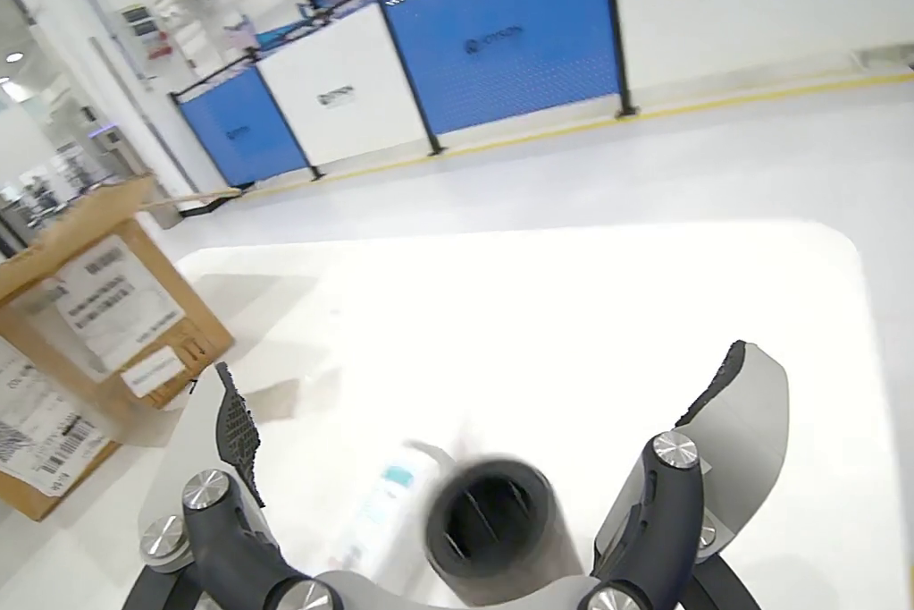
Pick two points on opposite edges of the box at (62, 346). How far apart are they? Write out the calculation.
Actual span ≈ 16.9 cm
Edge pixels: (4, 263), (122, 432)
Apparent span = √((122 − 4)² + (432 − 263)²) = 206 px
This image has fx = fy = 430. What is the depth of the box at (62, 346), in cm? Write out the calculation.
Depth = focal length × actual span / apparent span = 430 × 16.9 / 206 = 35.3 cm
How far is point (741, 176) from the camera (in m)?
1.684
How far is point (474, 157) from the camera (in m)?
2.978
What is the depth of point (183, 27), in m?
4.439
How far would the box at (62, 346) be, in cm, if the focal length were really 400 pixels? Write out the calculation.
Depth = focal length × actual span / apparent span = 400 × 16.9 / 206 = 32.8 cm
